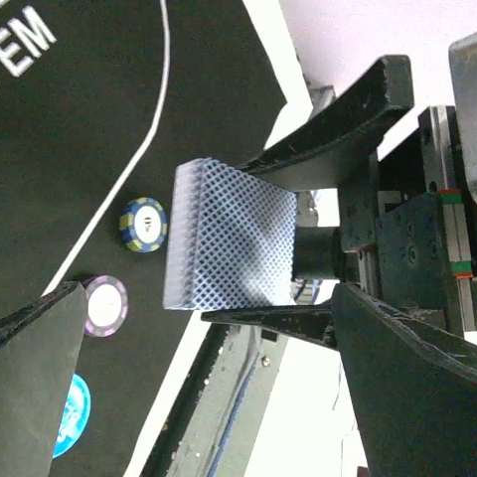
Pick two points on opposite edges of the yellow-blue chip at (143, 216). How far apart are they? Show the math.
True span ~ 4.0 cm
Edges: (143, 197), (143, 251)
Apparent span = 251 - 197 = 54 px
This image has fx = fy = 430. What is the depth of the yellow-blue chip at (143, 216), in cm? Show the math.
Depth = focal length * true span / apparent span = 430 * 4.0 / 54 = 31.9 cm
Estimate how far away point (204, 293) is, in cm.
17.9
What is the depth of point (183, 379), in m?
0.361
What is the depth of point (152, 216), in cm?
31.9
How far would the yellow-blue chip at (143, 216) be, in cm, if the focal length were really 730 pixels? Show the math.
Depth = focal length * true span / apparent span = 730 * 4.0 / 54 = 54.1 cm
